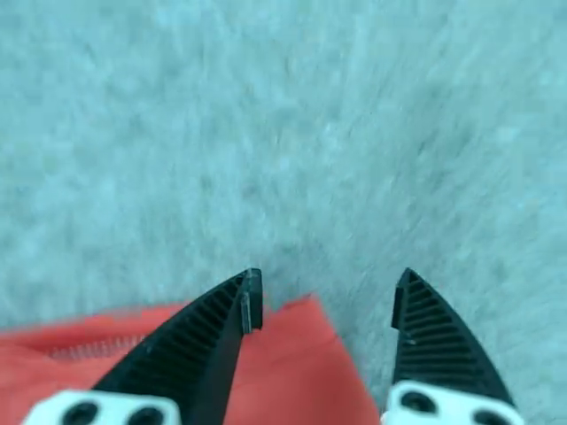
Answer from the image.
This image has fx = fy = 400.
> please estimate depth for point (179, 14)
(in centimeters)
Approximately 13.4 centimeters.
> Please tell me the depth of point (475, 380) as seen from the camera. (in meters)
It's about 0.082 meters away.
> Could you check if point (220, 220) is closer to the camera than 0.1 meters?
no
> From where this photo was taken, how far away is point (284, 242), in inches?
Looks like 6.1 inches.
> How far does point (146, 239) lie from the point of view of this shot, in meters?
Point (146, 239) sits about 0.142 meters away.
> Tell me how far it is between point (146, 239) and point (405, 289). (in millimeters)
Straight line: 87 millimeters.
